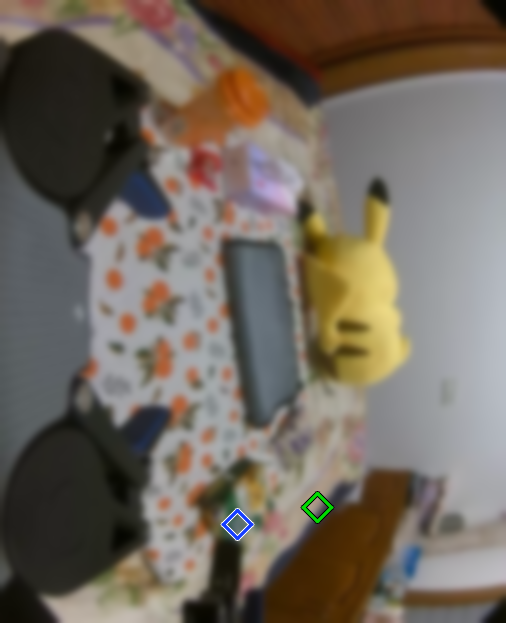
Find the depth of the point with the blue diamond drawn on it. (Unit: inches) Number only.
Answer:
14
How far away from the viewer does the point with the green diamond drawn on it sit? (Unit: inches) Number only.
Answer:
30
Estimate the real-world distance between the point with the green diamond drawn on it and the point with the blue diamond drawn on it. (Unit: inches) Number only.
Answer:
22
